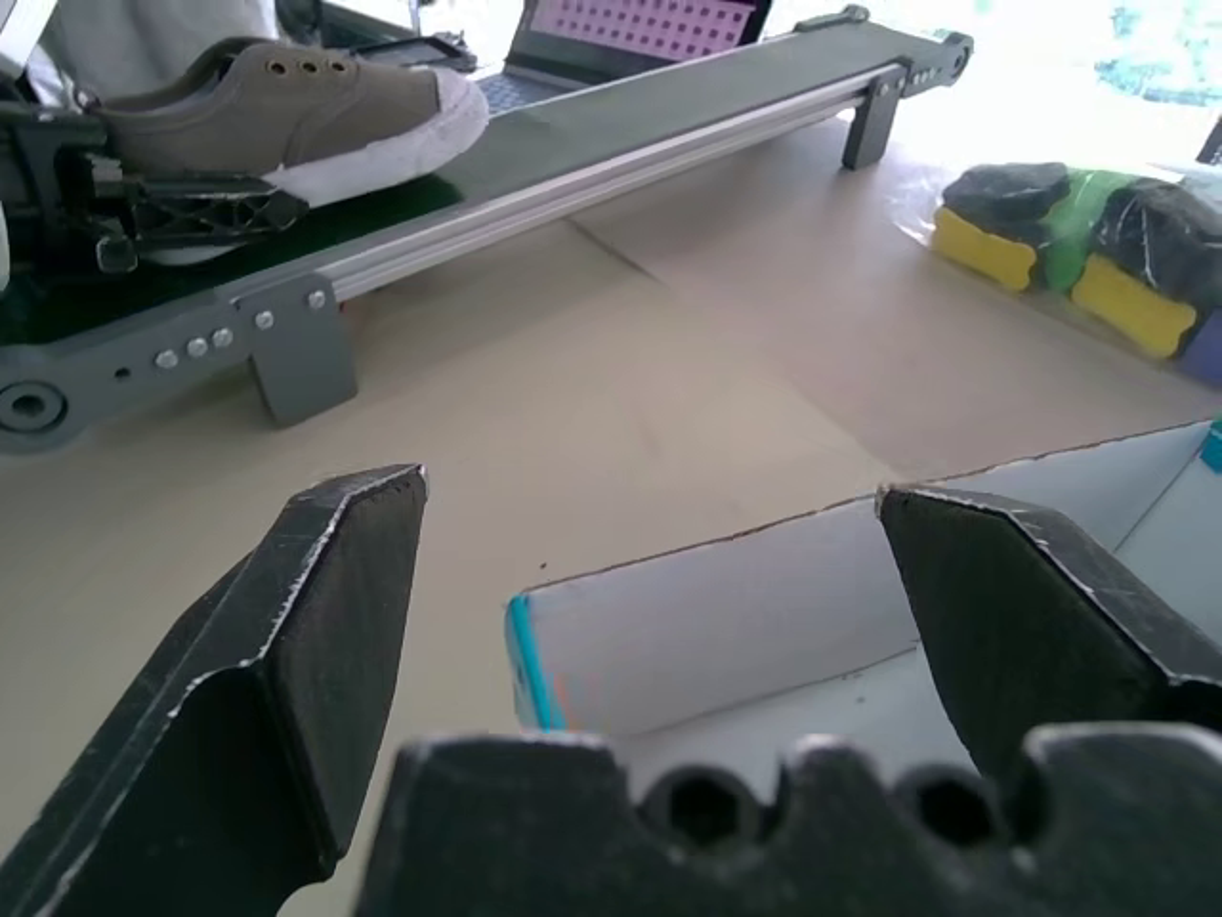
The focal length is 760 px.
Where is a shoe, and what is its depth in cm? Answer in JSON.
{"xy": [333, 125], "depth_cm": 31.9}
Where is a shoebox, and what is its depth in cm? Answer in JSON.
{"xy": [732, 648], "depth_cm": 21.2}
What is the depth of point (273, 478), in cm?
32.2
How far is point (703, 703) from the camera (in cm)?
22.9
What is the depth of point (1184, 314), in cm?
37.7
